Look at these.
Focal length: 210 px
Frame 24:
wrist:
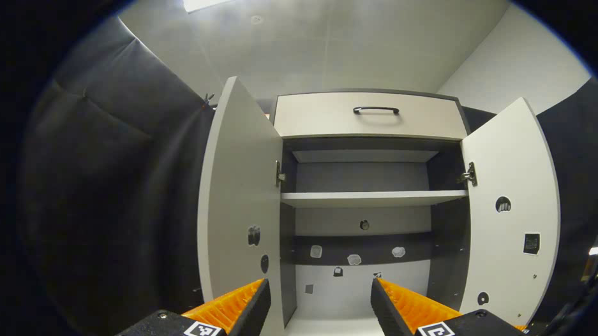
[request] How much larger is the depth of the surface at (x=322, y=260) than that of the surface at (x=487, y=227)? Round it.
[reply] 31 centimeters
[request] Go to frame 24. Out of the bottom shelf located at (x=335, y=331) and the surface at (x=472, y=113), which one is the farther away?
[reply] the surface at (x=472, y=113)
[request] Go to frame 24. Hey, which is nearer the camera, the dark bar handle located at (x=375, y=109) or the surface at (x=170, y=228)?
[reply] the dark bar handle located at (x=375, y=109)
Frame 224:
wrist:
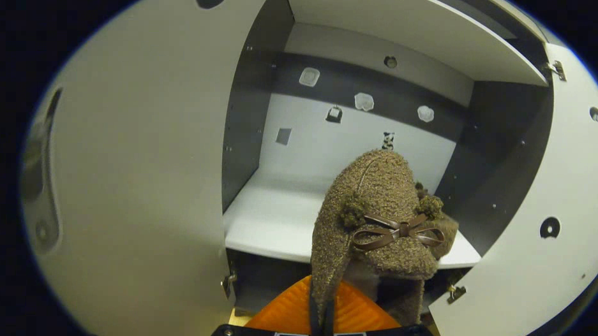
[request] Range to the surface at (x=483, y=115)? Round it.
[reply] 33 centimeters
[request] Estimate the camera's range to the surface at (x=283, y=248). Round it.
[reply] 27 centimeters
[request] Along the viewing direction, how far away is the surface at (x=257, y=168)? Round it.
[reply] 48 centimeters
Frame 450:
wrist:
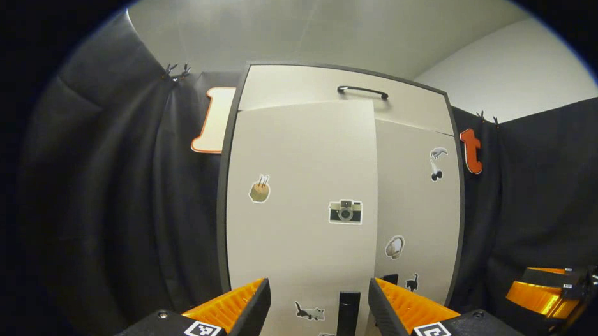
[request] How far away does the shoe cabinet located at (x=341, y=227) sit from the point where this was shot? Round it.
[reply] 27 centimeters
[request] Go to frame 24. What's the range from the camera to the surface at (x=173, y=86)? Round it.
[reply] 79 centimeters
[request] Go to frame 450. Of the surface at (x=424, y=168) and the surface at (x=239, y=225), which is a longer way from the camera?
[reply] the surface at (x=424, y=168)
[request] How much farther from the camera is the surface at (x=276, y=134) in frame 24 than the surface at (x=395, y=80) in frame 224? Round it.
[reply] 11 centimeters
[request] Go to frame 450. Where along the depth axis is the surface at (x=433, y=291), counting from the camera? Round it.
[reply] 31 centimeters
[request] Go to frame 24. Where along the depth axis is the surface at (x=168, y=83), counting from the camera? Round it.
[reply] 75 centimeters
